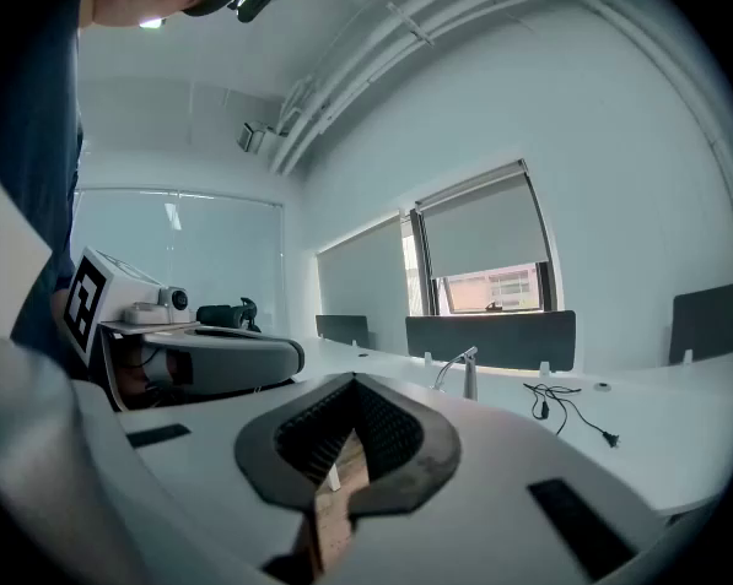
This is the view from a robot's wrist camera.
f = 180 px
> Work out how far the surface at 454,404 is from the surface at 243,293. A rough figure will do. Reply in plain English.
The estimated distance from the surface at 243,293 to the surface at 454,404 is 7ft.
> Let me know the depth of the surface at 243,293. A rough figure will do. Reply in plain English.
The surface at 243,293 sits 6ft from the camera.
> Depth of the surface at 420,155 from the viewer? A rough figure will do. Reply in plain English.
The picture puts the surface at 420,155 at a depth of 3ft.
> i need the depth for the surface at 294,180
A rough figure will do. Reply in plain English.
In this image, the depth of the surface at 294,180 is roughly 7ft.
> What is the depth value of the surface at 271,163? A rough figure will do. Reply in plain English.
The distance between the lens and the surface at 271,163 is 6ft.
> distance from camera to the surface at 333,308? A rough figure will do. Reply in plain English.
Relative to the camera, the surface at 333,308 sits at a depth of 6ft.
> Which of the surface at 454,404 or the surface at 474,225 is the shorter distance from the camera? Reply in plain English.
Of the surface at 454,404 and the surface at 474,225, the camera is closer to the surface at 454,404.
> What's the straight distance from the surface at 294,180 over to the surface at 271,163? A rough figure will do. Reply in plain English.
As the crow flies, the surface at 294,180 to the surface at 271,163 is 1ft.
